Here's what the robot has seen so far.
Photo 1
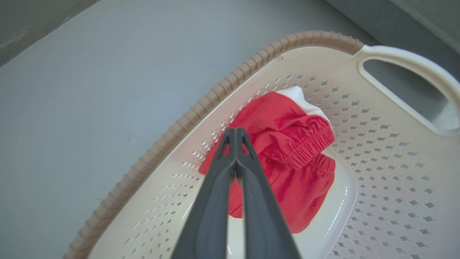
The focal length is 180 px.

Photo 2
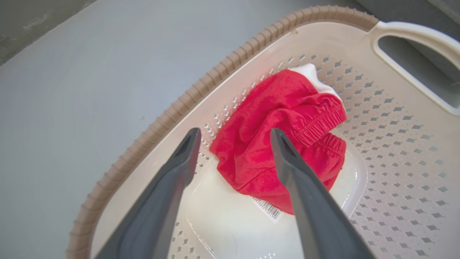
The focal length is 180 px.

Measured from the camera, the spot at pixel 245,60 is 5.2 inches away.
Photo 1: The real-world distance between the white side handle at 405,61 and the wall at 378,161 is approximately 5.0 inches.
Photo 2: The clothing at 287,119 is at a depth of 6.0 inches.
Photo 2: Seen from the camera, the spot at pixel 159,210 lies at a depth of 2.4 inches.
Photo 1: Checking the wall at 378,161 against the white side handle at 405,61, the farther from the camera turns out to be the wall.
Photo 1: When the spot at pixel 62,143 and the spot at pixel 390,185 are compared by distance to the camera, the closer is the spot at pixel 390,185.
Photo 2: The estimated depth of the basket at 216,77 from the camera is 4.7 inches.
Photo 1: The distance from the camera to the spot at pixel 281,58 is 5.6 inches.
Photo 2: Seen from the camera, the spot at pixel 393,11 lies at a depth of 8.9 inches.
